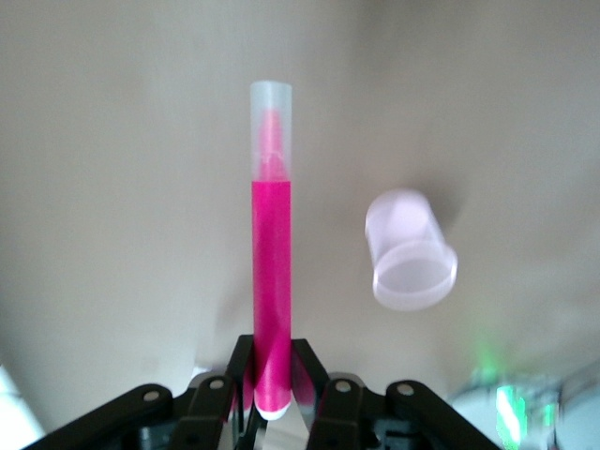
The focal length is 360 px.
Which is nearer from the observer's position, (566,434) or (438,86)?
(438,86)

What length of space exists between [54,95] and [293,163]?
0.828ft

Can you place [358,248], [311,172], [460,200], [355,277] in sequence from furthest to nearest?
[355,277], [358,248], [460,200], [311,172]

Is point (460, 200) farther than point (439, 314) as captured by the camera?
No

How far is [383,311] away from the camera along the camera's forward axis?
0.601 metres

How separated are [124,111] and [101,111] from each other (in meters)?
0.023

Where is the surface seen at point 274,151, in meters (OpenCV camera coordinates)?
(-0.011, -0.029, 0.138)

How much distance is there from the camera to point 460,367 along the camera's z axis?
2.380 feet

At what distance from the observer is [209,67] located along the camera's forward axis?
34.5 cm

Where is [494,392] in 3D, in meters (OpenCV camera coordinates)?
(0.402, 0.347, 0.751)

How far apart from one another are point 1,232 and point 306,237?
0.408 metres

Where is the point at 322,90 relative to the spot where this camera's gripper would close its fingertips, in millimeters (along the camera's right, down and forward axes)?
(31, -195, 197)

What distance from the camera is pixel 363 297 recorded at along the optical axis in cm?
57.6

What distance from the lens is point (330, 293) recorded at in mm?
568

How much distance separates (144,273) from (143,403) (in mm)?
471

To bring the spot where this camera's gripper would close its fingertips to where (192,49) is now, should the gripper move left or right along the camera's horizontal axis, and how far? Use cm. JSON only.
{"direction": "left", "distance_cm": 9.1}

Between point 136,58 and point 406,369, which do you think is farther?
point 406,369

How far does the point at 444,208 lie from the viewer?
460mm

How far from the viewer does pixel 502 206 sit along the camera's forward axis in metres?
0.458

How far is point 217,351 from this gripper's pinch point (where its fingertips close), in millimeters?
562

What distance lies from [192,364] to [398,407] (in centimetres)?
69.0

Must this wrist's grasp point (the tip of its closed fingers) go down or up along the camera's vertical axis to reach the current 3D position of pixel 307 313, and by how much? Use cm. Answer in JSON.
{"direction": "down", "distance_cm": 8.4}

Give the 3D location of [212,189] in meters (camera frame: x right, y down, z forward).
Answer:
(-0.109, -0.044, 0.438)

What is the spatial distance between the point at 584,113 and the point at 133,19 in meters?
0.454

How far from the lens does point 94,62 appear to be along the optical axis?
340 millimetres

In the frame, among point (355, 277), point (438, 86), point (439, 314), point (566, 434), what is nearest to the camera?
point (438, 86)

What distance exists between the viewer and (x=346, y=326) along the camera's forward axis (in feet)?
2.063
